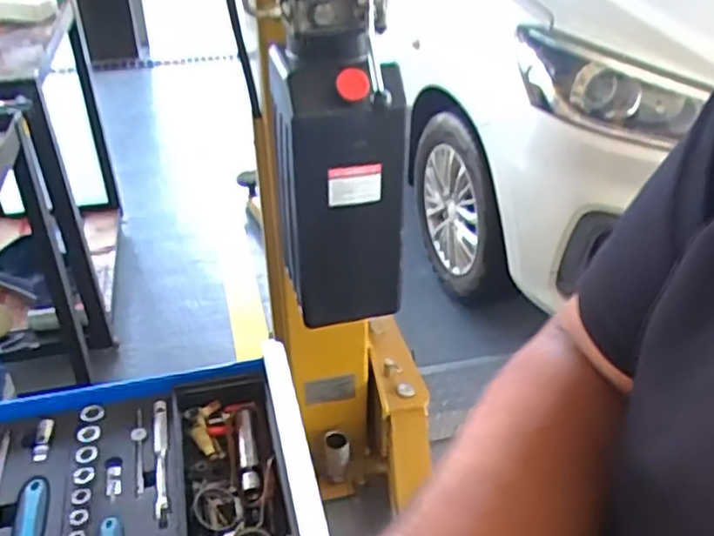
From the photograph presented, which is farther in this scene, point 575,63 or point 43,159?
point 575,63

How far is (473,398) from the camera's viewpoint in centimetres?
197.2

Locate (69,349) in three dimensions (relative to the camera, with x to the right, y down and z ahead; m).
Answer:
(-0.837, 0.237, 1.996)

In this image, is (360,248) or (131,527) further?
(360,248)

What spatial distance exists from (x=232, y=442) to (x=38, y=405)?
194 mm

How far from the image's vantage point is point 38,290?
219.3cm

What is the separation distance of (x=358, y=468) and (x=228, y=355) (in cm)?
71.8

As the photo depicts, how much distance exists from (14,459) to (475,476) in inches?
19.37

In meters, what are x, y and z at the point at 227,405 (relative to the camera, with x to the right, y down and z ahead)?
(-0.132, 0.140, 0.698)

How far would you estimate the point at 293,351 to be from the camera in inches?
60.63

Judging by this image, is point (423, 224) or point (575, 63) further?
point (423, 224)

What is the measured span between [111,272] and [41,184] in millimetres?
800

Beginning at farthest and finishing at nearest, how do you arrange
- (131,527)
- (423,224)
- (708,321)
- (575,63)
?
1. (423,224)
2. (575,63)
3. (131,527)
4. (708,321)

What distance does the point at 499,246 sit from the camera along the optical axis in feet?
6.96

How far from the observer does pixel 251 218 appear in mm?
2873

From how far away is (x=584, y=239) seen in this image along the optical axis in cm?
169.0

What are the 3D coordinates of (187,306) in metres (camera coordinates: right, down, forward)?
(-0.590, 0.135, 2.390)

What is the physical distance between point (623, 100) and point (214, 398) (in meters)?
1.55

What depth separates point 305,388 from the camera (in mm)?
1618

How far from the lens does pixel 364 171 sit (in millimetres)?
1009

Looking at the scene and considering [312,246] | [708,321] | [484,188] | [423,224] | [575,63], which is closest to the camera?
[708,321]

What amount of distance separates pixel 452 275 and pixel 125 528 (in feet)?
6.18

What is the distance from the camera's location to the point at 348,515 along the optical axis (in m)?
1.62
